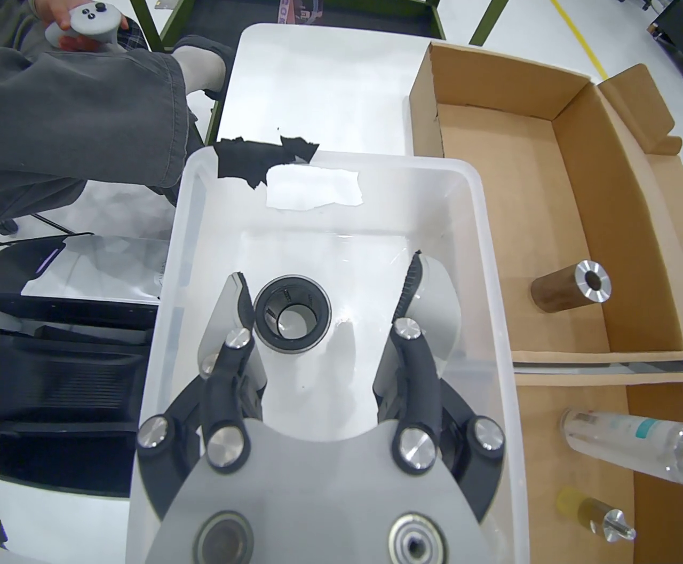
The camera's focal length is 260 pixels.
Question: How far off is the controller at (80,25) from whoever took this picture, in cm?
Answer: 29.5 centimetres.

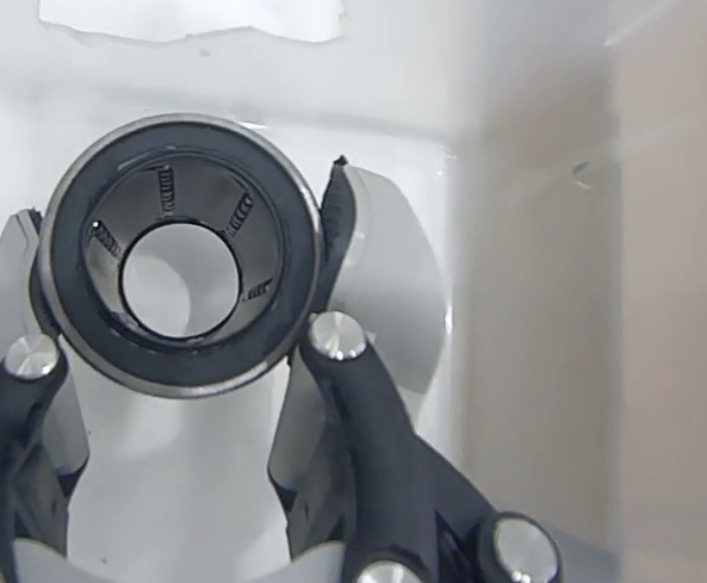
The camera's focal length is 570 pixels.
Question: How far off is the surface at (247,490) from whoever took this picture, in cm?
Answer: 18.1 centimetres.

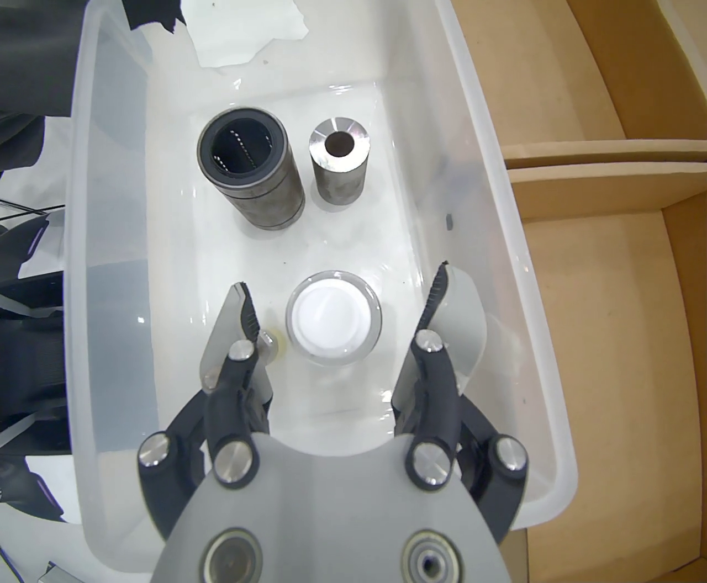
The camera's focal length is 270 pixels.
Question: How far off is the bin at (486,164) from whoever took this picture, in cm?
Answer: 11.1 centimetres.

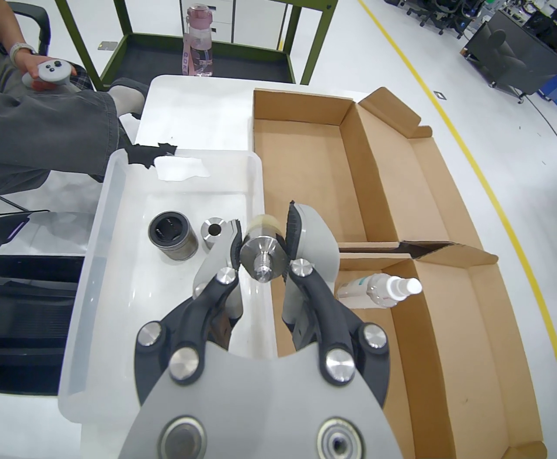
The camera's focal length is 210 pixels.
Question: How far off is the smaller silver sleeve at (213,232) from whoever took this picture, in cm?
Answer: 29.9 centimetres.

